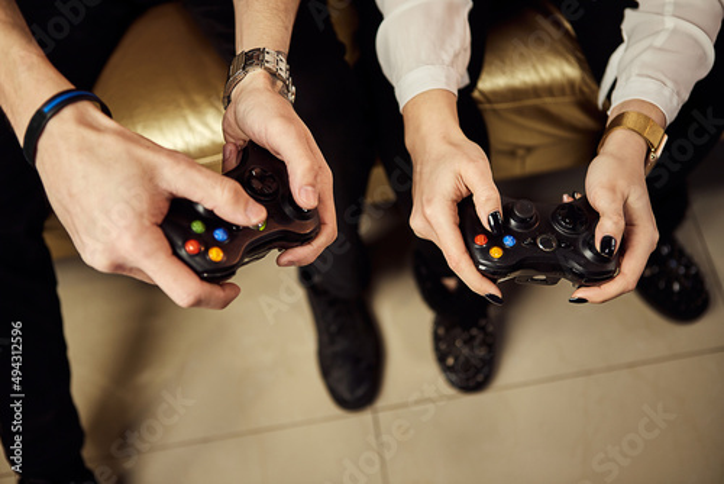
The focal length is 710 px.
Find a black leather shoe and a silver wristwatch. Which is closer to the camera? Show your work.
Black leather shoe: at (458, 328), depth ≈ 105.7 cm
Silver wristwatch: at (257, 64), depth ≈ 71.6 cm
Depths: 71.6 < 105.7
Closer: silver wristwatch
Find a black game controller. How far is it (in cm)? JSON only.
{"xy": [238, 241], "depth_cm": 62.5}
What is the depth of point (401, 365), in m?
1.078
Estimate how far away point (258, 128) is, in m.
0.677
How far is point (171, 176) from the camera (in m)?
0.608
